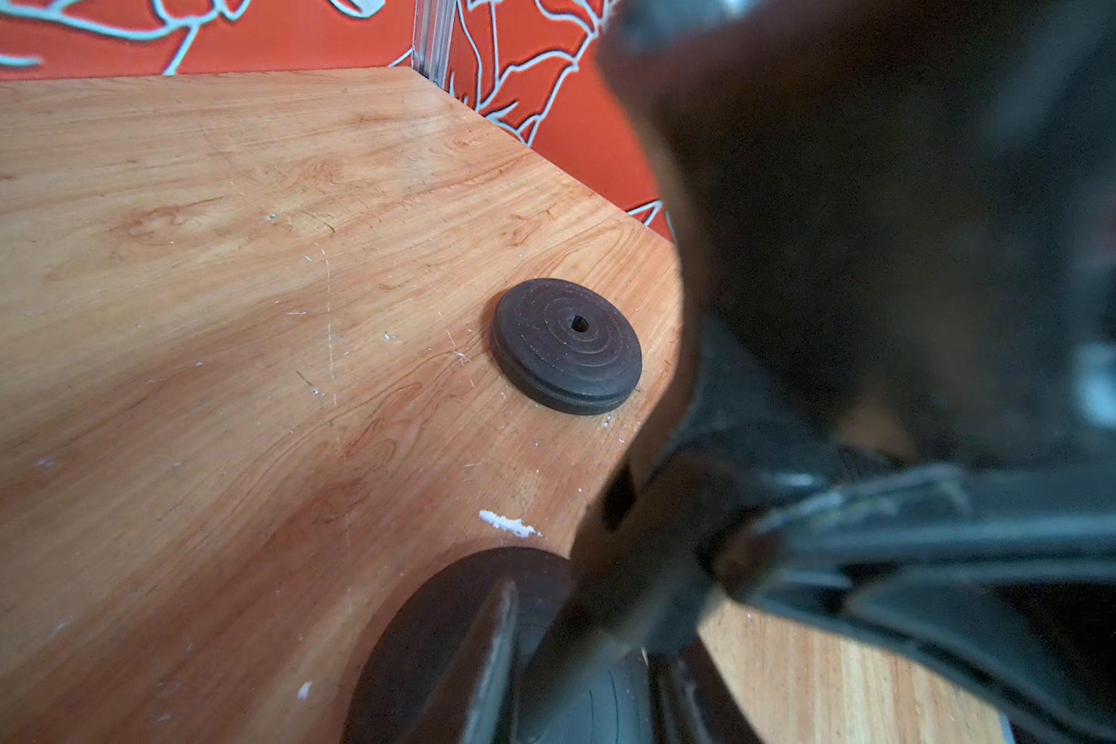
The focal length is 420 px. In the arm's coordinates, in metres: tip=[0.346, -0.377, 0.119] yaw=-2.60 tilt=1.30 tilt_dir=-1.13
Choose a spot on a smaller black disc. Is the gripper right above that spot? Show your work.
Smaller black disc: pixel (564, 339)
Spot straight below the gripper: (488, 693)
Error right in the picture ≈ 0.020 m
Error up in the picture ≈ 0.175 m
Picture right, in the arm's axes = (cos(yaw), sin(yaw)) = (cos(-2.60), sin(-2.60)) = (-0.857, -0.516)
Picture up, in the arm's axes = (-sin(yaw), cos(yaw)) = (0.516, -0.857)
Move = error right * picture right + error up * picture up = 0.020 * (-0.857, -0.516) + 0.175 * (0.516, -0.857) = (0.073, -0.160) m
Target = tip + move = (0.346, -0.377) + (0.073, -0.160) = (0.419, -0.537) m
Distance to move = sqrt(0.073^2 + (-0.160)^2) = 0.176 m
Lined up (within 0.02 m)? 0.176 >= 0.02, so no
